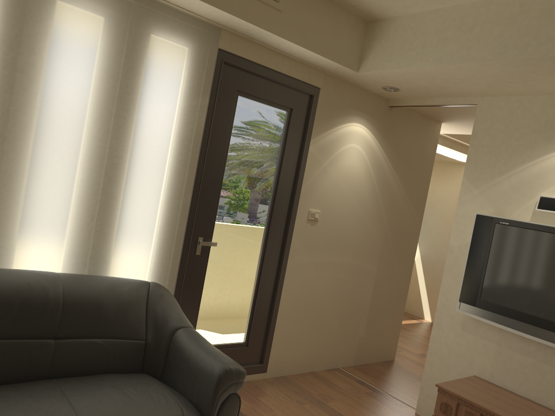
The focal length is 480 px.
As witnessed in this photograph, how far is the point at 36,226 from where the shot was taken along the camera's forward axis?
2.73m

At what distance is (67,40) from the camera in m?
2.68

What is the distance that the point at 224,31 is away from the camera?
10.8 ft

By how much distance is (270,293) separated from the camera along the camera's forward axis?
13.0 feet

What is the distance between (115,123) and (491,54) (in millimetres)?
2335

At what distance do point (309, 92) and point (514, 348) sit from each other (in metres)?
2.44

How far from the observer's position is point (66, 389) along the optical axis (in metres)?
2.29

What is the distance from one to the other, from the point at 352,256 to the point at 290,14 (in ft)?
7.40

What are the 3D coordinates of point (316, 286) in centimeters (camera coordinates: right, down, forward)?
(35, 70, 427)

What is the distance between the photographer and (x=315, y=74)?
3.87 metres

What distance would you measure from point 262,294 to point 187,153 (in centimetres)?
135

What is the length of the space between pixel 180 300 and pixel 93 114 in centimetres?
142

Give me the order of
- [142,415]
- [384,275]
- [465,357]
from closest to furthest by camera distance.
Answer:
[142,415], [465,357], [384,275]

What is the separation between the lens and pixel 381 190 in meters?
4.64

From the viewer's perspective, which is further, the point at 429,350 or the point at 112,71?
the point at 429,350

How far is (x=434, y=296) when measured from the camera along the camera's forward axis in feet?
24.5

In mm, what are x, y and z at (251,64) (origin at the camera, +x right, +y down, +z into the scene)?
(-191, -1045, 3492)

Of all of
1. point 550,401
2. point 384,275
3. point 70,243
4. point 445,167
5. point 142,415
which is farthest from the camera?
point 445,167

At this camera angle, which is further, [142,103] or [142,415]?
[142,103]

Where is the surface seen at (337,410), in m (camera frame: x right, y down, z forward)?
(0.46, 1.56, 3.70)

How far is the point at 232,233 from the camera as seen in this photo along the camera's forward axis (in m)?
3.68

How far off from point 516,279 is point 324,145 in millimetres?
1787
